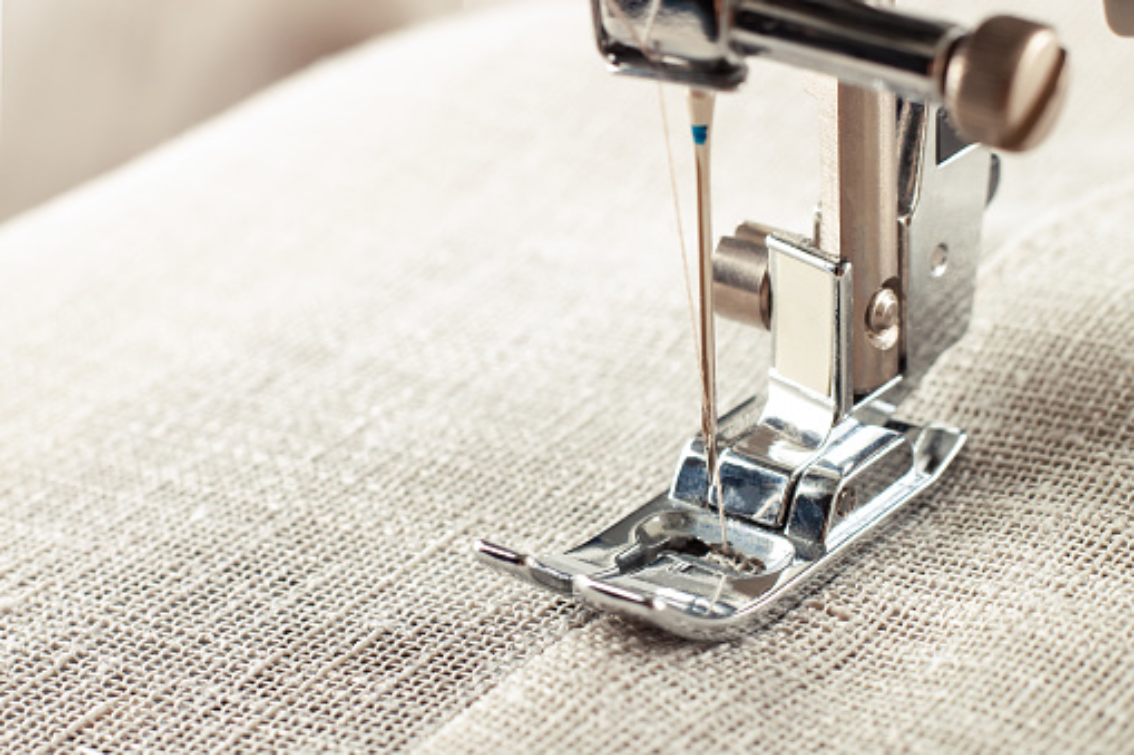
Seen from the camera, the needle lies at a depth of 170 mm.
